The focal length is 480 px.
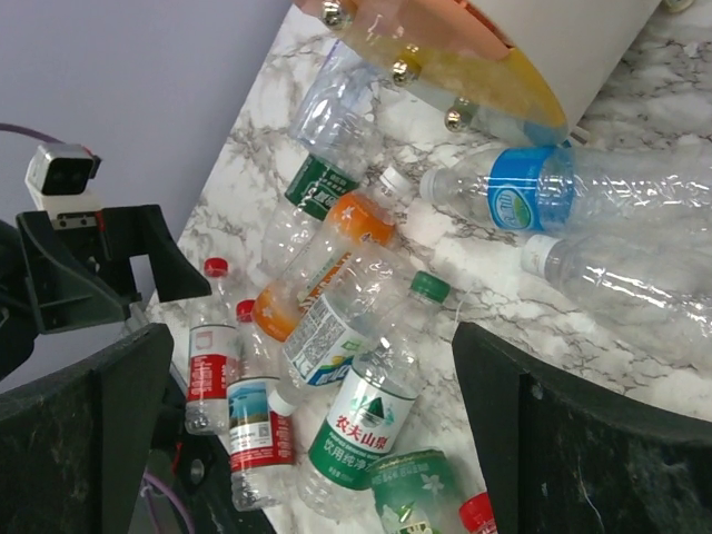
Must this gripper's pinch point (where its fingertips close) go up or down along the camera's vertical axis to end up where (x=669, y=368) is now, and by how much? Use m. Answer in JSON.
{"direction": "down", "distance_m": 0.047}

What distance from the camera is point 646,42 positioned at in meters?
0.385

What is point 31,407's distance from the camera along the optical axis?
8.0 cm

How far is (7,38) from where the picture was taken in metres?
0.600

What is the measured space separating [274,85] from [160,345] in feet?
2.205

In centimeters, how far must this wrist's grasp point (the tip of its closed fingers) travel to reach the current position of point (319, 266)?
33.4

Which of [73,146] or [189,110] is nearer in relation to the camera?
[73,146]

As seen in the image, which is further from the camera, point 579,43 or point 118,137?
point 118,137

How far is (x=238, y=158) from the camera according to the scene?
0.750m

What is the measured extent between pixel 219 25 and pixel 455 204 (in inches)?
22.05

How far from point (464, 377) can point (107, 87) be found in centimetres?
74.2

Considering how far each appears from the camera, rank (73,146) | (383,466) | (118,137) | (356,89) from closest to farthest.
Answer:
(383,466) → (73,146) → (356,89) → (118,137)

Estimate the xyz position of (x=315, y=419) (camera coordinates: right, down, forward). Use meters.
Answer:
(-0.043, 0.161, 0.505)

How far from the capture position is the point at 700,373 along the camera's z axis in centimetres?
31.0

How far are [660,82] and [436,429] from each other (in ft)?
1.060

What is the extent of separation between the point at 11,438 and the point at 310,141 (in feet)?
1.716

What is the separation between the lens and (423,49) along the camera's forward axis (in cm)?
30.4

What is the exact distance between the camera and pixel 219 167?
78.3 centimetres

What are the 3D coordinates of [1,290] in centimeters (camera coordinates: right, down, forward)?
(-33.7, 2.3, 43.7)

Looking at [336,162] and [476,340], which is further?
[336,162]

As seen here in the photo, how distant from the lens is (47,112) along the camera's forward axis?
2.159ft

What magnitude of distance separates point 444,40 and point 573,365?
0.243m

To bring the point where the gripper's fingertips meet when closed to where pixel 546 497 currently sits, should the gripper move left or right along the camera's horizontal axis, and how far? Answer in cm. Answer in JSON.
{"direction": "right", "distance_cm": 4.9}

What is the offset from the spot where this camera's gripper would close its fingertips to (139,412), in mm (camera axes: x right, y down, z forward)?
(-41, 18, -28)

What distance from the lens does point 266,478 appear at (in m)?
0.468

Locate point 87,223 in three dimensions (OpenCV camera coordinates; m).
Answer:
(-0.246, -0.040, 0.427)

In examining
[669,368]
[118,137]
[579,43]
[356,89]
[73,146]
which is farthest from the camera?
[118,137]
